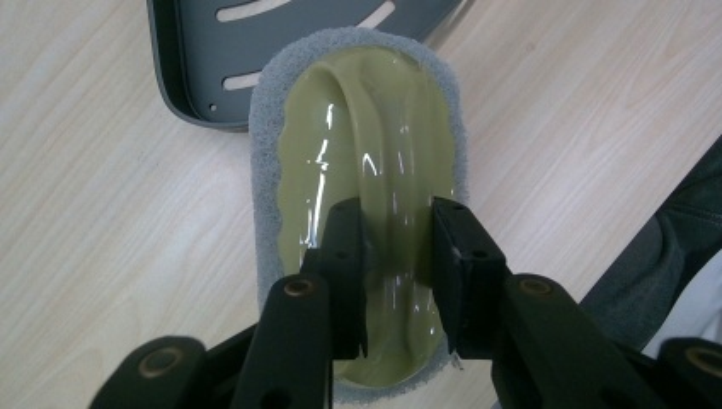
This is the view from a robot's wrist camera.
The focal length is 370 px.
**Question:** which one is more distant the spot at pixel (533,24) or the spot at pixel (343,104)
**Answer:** spot at pixel (533,24)

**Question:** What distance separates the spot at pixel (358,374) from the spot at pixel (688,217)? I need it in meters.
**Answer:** 0.423

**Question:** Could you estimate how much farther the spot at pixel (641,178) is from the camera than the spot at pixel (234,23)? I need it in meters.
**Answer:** 0.044

